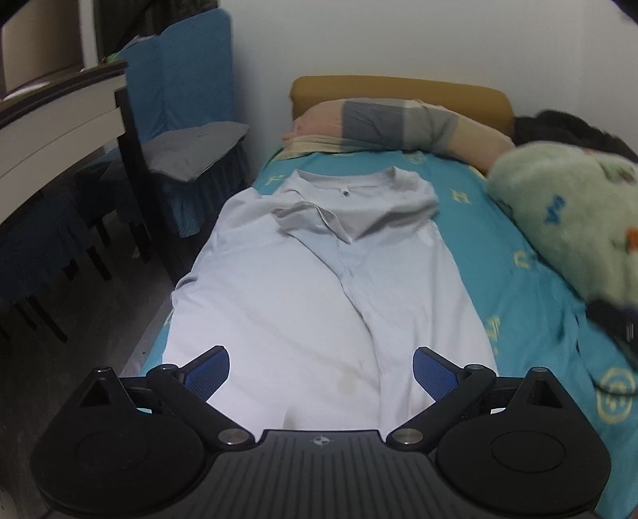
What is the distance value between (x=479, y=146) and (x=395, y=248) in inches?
19.87

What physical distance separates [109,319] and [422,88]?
54.83 inches

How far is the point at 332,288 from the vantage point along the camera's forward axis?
347 mm

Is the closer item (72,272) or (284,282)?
(284,282)

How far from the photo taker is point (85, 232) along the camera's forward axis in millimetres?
816

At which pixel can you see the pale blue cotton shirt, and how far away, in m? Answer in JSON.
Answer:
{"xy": [319, 280], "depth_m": 0.359}

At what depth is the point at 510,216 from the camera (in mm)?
472

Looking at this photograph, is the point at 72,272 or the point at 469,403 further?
the point at 72,272

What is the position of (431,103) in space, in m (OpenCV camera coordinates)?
(0.384, -0.609, 0.857)

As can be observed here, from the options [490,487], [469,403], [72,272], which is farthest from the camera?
[72,272]

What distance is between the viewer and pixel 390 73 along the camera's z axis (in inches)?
36.23

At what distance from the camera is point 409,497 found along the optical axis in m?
0.042

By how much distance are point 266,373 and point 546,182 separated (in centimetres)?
50.2

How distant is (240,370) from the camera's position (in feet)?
0.924

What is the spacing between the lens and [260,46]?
3.013 feet

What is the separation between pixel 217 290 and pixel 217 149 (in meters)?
0.657

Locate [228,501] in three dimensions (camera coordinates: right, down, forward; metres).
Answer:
(-0.017, 0.039, 0.040)

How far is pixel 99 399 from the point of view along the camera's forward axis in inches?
2.80
